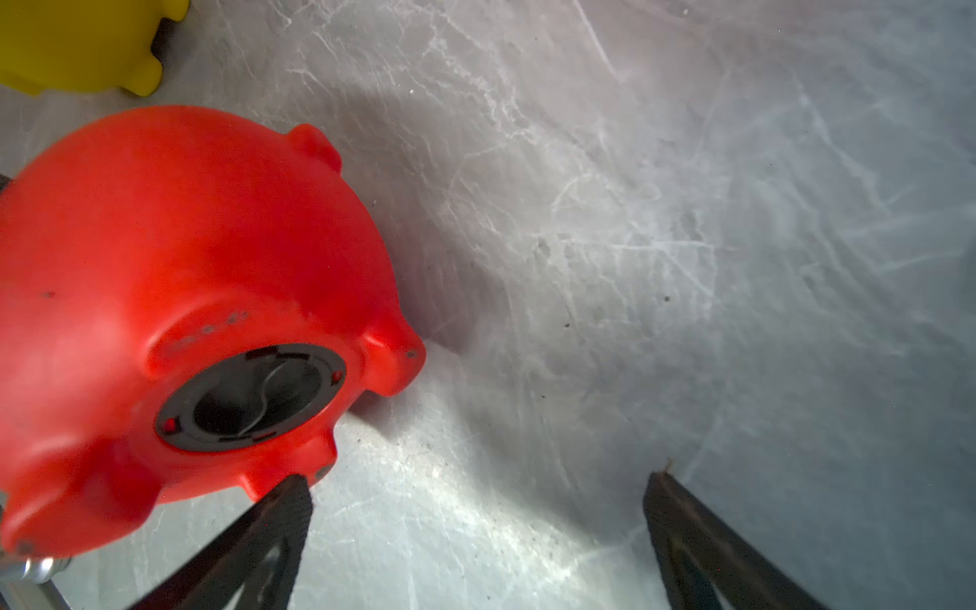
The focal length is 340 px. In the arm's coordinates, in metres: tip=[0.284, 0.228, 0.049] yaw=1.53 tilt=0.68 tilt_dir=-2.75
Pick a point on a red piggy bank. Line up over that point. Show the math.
Red piggy bank: pixel (201, 318)
Spot straight below the gripper: (511, 455)
Error right in the image ≈ -0.044 m
Error up in the image ≈ 0.041 m
Image right, in the arm's axes = (cos(yaw), sin(yaw)) = (cos(1.53), sin(1.53)) = (0.041, 0.999)
Image up, in the arm's axes = (-sin(yaw), cos(yaw)) = (-0.999, 0.041)
Move = error right * image right + error up * image up = -0.044 * (0.041, 0.999) + 0.041 * (-0.999, 0.041) = (-0.043, -0.042) m
New position = tip + move = (0.284, 0.228) + (-0.043, -0.042) = (0.241, 0.186) m
Length of the move = sqrt((-0.043)^2 + (-0.042)^2) = 0.060 m
Already lined up (within 0.02 m)? 0.060 >= 0.02, so no
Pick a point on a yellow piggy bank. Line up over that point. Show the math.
Yellow piggy bank: pixel (72, 45)
Spot straight below the gripper: (511, 455)
Error right in the image ≈ -0.234 m
Error up in the image ≈ 0.190 m
Image right, in the arm's axes = (cos(yaw), sin(yaw)) = (cos(1.53), sin(1.53)) = (0.041, 0.999)
Image up, in the arm's axes = (-sin(yaw), cos(yaw)) = (-0.999, 0.041)
Move = error right * image right + error up * image up = -0.234 * (0.041, 0.999) + 0.190 * (-0.999, 0.041) = (-0.199, -0.226) m
New position = tip + move = (0.284, 0.228) + (-0.199, -0.226) = (0.085, 0.002) m
Length of the move = sqrt((-0.199)^2 + (-0.226)^2) = 0.301 m
Already lined up (within 0.02 m)? 0.301 >= 0.02, so no
